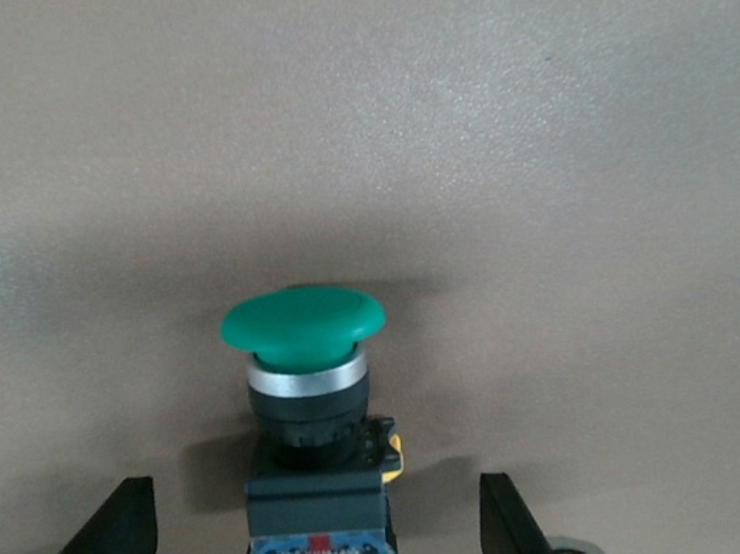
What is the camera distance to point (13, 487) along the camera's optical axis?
0.500ft

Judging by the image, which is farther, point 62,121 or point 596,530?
point 596,530

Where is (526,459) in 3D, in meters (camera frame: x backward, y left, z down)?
(-0.158, -0.045, 0.052)

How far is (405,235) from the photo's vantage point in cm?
14.6

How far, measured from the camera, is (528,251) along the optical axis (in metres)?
0.148

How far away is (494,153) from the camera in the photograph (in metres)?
0.144

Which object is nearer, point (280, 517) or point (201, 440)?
point (280, 517)

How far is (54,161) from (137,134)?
0.075ft

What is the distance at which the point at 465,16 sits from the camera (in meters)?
0.138

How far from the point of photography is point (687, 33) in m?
0.141

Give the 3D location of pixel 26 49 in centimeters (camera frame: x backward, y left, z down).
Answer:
(-13.5, 8.6, -5.7)

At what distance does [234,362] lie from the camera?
15.0cm

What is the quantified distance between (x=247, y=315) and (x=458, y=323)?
0.185ft

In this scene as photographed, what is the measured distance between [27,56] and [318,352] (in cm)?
10.4

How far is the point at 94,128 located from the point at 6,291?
5.0cm

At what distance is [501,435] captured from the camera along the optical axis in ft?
0.512

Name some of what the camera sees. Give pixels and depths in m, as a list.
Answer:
- button [307,425]: 0.130 m
